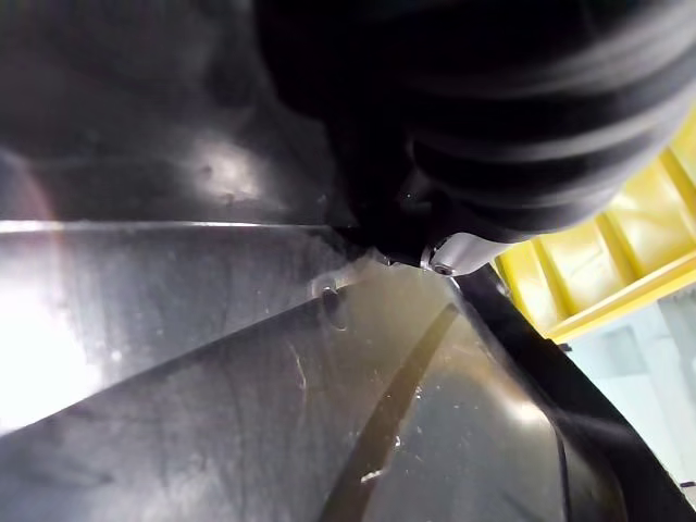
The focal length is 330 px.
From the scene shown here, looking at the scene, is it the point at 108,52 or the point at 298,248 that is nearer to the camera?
the point at 108,52

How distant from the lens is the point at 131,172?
0.061 m

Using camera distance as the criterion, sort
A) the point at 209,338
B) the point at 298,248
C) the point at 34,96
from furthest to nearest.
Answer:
the point at 298,248, the point at 209,338, the point at 34,96

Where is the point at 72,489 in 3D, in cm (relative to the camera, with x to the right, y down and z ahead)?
(-7.4, 5.8, 8.8)

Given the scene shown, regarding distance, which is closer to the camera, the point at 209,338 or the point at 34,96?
the point at 34,96

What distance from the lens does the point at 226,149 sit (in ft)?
0.223

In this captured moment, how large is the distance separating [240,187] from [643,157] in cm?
8.4

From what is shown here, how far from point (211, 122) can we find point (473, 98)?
0.161ft

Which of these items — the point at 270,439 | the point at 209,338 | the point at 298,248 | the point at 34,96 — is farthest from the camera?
the point at 270,439

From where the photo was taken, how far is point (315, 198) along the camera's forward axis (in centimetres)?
9.5

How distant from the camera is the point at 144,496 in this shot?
9.8 centimetres

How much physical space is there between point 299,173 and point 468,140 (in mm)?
41

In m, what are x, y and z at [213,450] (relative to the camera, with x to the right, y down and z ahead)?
(-0.047, 0.062, 0.115)

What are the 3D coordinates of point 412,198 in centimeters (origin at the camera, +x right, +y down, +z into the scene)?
(2.0, -2.4, 10.4)

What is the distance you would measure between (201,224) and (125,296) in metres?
0.023

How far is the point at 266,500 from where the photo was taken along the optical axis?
0.399 ft

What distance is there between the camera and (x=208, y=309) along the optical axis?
0.076 meters

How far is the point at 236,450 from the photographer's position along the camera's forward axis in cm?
12.1

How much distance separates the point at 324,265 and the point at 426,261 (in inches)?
1.50

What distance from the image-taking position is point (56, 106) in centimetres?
4.9

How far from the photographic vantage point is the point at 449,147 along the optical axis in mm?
70
